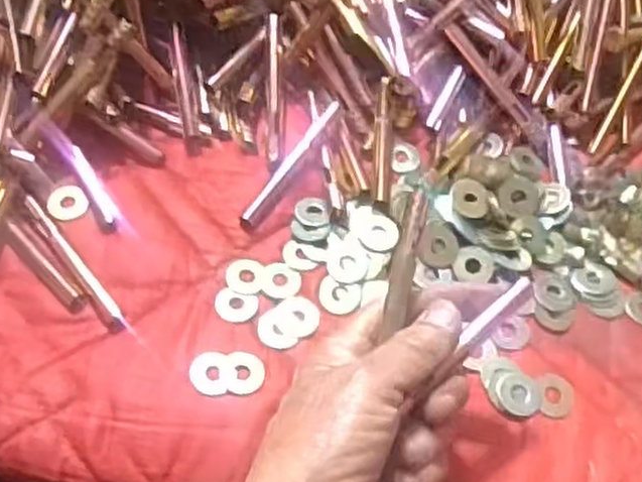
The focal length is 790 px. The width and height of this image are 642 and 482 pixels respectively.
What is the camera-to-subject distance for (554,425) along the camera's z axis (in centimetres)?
38.4

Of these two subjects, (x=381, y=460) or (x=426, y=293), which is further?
(x=426, y=293)

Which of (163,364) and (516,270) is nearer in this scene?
(163,364)

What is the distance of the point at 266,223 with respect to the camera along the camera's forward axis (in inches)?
17.03

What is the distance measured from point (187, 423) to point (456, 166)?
204 millimetres

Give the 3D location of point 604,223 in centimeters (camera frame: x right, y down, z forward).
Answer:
(15.9, -1.0, 44.3)

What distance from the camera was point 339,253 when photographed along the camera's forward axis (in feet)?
1.391

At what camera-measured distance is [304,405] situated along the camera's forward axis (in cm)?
29.4

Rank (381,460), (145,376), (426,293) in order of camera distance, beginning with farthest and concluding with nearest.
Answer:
(145,376)
(426,293)
(381,460)

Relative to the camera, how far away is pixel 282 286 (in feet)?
1.357

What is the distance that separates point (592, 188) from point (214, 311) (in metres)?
0.227

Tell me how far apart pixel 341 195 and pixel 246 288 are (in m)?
0.077

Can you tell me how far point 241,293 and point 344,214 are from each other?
0.073 metres

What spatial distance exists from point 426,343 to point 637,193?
20.5cm

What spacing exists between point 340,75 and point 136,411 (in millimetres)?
230

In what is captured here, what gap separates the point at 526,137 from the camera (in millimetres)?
466

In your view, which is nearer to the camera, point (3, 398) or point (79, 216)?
point (3, 398)

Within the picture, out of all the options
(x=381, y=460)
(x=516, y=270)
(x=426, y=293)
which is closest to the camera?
(x=381, y=460)

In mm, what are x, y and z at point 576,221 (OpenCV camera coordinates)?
(144, -11, 443)

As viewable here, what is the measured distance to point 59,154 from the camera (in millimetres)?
434

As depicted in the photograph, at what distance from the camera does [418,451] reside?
31.3cm

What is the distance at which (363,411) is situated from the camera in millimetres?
285

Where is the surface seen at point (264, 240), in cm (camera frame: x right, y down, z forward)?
(-3.1, 0.0, 43.0)
